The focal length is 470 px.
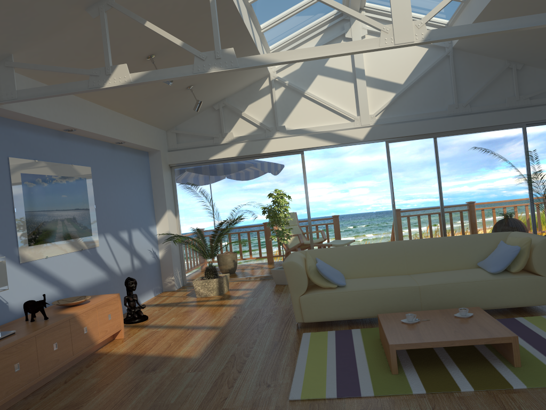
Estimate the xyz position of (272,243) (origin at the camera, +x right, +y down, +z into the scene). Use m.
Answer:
(0.00, 0.61, 7.62)

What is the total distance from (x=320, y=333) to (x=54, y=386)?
2.18 meters

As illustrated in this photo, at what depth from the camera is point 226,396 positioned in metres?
3.04

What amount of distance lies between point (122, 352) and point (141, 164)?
11.3 ft

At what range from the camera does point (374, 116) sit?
730 cm

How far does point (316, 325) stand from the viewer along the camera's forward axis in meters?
4.49

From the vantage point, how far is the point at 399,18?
3401 mm

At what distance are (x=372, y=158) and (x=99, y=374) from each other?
11.3 m

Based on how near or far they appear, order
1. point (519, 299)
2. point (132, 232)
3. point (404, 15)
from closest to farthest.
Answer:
point (404, 15), point (519, 299), point (132, 232)

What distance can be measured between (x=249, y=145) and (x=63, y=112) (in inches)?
129

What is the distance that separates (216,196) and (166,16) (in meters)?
3.71

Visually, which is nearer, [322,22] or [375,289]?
[375,289]

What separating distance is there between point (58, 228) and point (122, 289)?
5.06 feet

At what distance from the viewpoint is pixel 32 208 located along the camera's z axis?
173 inches

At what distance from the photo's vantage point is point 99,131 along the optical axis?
5453 mm

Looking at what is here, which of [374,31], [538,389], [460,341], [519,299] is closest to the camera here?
[538,389]

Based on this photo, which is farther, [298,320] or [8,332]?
[298,320]

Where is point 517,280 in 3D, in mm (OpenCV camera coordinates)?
(2141, 656, 4140)

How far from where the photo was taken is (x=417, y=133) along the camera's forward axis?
7189 mm

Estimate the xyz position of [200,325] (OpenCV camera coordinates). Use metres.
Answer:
(-0.76, 1.27, 4.97)

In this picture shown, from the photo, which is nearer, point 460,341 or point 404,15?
point 460,341

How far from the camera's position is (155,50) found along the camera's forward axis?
194 inches

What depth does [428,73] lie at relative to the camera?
725cm
